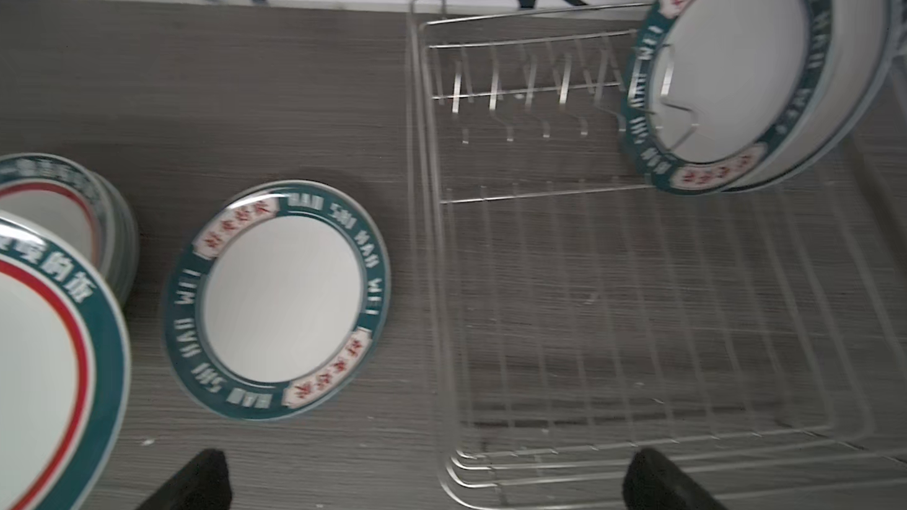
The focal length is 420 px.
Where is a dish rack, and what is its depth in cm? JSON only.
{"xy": [731, 331], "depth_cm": 35.5}
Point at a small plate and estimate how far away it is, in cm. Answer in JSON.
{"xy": [731, 50], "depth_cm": 33.0}
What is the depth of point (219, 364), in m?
0.323
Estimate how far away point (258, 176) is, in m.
0.420
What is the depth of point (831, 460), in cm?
31.9
